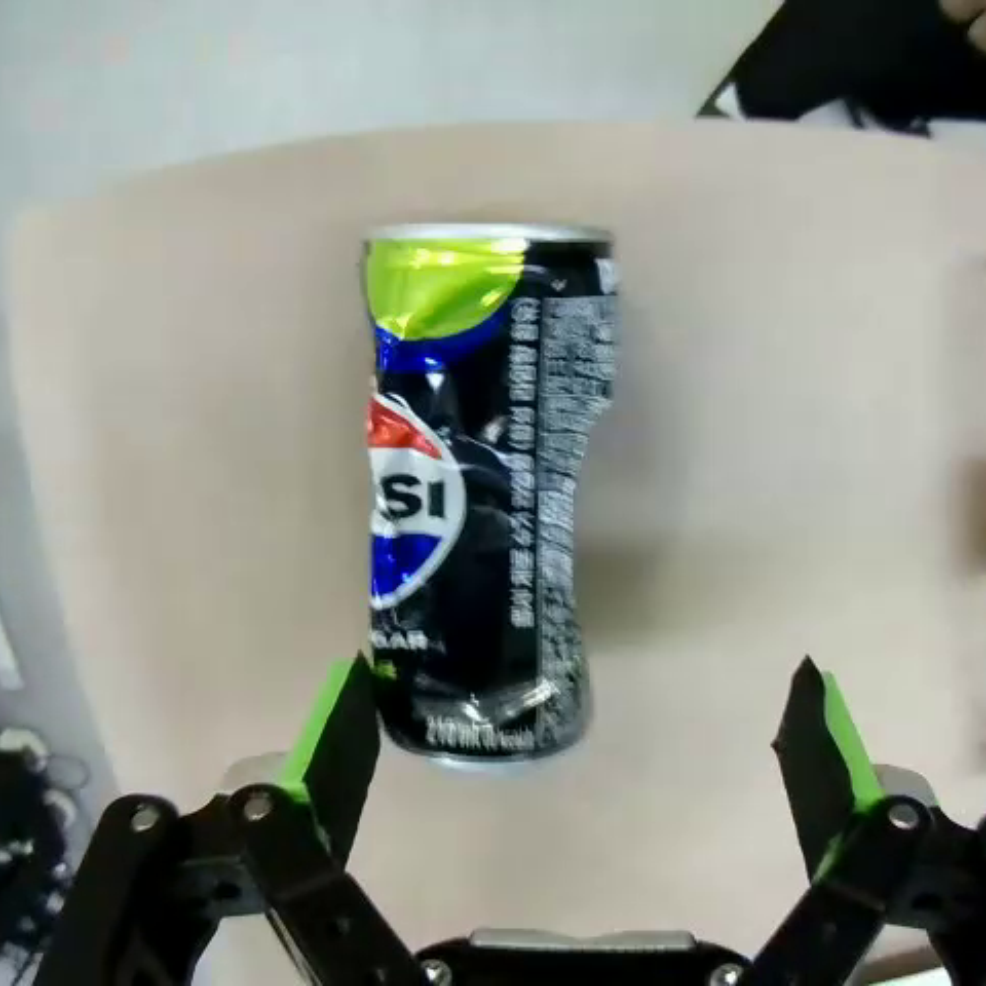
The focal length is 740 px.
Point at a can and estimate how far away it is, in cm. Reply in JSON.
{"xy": [477, 494], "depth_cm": 13.7}
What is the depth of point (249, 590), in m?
0.178
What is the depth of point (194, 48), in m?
0.796
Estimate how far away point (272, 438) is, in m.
0.172
